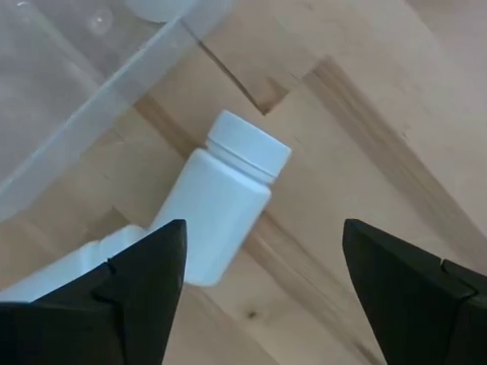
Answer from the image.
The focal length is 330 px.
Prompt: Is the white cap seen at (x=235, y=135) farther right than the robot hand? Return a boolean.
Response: False

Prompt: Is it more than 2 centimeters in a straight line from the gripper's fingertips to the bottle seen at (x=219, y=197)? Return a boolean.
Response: True

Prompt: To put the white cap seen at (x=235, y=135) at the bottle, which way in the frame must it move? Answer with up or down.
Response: down

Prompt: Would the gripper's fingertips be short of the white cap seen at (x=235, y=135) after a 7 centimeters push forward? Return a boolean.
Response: False

